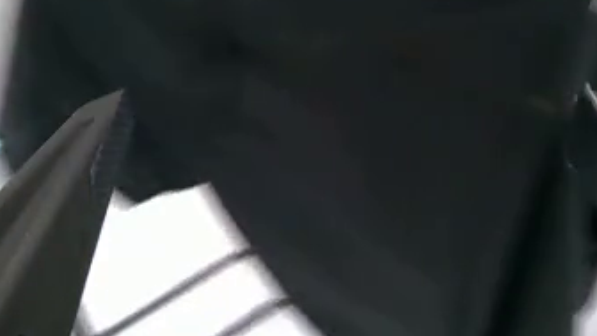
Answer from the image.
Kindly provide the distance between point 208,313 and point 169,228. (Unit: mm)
approximately 224 millimeters
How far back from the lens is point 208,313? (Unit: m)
approximately 1.212 meters
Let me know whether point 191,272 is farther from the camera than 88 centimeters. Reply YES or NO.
YES
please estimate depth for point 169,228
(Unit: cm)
approximately 132.3 centimeters
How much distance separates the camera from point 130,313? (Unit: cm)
approximately 122.0 centimeters
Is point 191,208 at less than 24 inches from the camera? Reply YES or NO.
NO
